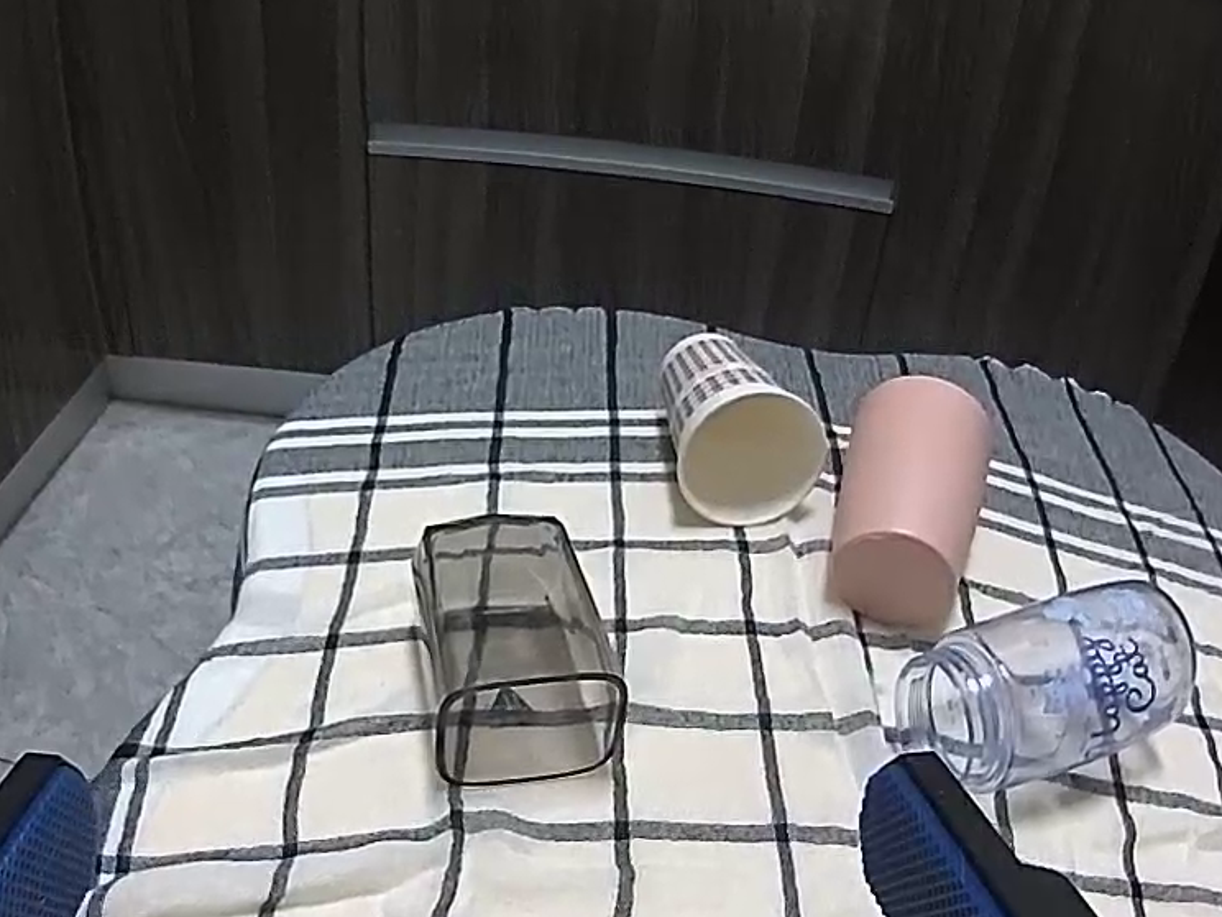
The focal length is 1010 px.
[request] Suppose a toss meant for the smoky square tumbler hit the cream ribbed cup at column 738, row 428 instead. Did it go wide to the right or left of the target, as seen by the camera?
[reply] Right
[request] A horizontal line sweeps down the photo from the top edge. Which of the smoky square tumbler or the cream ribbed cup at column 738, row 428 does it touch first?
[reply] The cream ribbed cup
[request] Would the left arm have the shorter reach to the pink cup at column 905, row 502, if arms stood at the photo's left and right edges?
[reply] No
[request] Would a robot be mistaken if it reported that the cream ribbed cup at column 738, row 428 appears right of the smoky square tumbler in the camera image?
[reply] No
